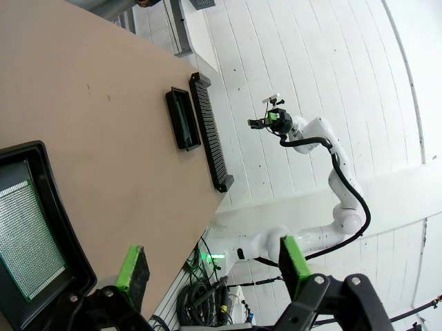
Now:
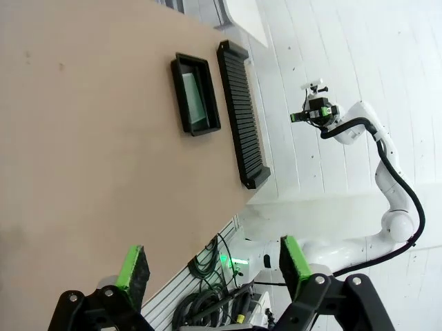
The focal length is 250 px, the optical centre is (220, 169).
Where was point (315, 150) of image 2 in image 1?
[262, 160]
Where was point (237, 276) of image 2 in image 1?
[217, 269]
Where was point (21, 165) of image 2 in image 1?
[97, 172]
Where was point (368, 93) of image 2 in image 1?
[306, 106]
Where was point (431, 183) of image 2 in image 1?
[371, 177]
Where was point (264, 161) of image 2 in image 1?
[227, 170]
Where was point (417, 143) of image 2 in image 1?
[354, 145]
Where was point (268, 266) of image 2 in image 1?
[243, 258]
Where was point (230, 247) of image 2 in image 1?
[208, 244]
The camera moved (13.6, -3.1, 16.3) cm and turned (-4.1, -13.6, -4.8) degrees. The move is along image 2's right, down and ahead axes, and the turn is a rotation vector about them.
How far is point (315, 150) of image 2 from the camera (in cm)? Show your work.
In image 1: (262, 160)
Lens distortion: too large to triangulate
Depth ≈ 180.4 cm
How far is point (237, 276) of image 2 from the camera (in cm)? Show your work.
In image 1: (217, 269)
Lens distortion: too large to triangulate
Depth ≈ 92.8 cm
